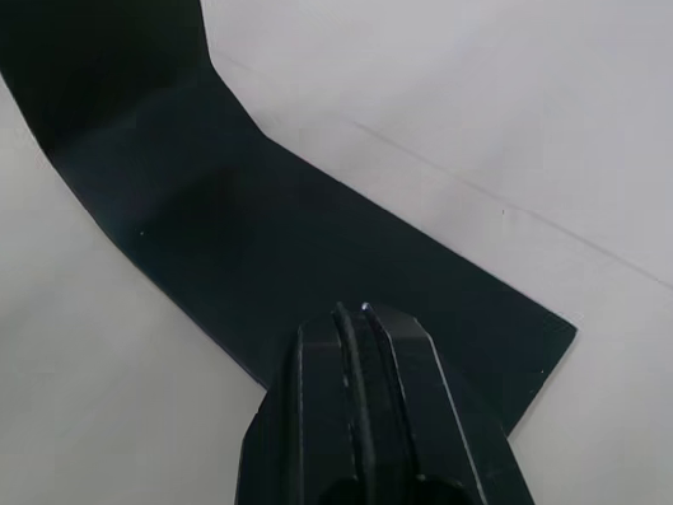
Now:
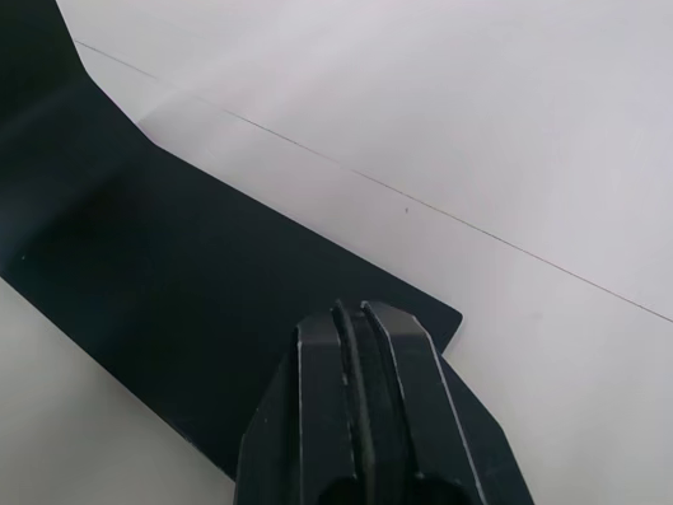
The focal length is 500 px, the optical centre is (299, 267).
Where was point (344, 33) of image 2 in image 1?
[444, 45]
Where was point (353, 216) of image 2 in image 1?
[459, 222]
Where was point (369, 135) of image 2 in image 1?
[473, 144]
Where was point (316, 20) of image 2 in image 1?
[416, 31]
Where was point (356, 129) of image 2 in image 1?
[460, 137]
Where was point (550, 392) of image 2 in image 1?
[668, 411]
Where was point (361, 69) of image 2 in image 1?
[463, 80]
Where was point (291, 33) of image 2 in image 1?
[392, 42]
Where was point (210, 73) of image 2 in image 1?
[313, 73]
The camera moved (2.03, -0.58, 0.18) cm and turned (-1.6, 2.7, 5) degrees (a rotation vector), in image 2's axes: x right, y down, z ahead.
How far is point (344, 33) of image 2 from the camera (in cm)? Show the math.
Same point in image 1: (444, 45)
Lens distortion: small
With the camera's turn undone = (444, 45) rotated by (1.6, -2.7, -5) degrees = (400, 20)
Parallax in x = 400 - 344 = 56 px
Pixels from centre = 400 - 299 = 101 px
Depth = (focal length * move right - pixels from centre * move ahead) / parallax = (500 * 2.03 - 101 * 0.18) / 56 = (1015 - 18.18) / 56 = 996.82 / 56 = 17.8 cm
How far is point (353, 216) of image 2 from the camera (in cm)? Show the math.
Same point in image 1: (459, 222)
Lens distortion: small
With the camera's turn undone = (459, 222) rotated by (1.6, -2.7, -5) degrees = (429, 196)
Parallax in x = 429 - 353 = 76 px
Pixels from centre = 429 - 299 = 130 px
Depth = (focal length * move right - pixels from centre * move ahead) / parallax = (500 * 2.03 - 130 * 0.18) / 76 = (1015 - 23.4) / 76 = 991.6 / 76 = 13.0 cm
